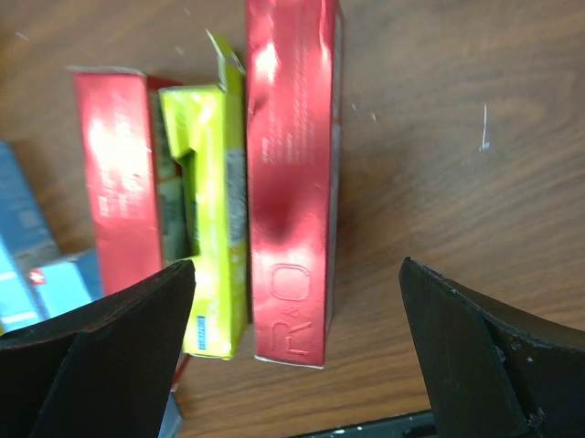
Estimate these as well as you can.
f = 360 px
Question: Before grasping the red box near <132, 175>, does the gripper need to go left? Answer yes or no.
Answer: yes

Question: Is the yellow box near <204, 116> to the gripper's left or to its right?
Answer: left

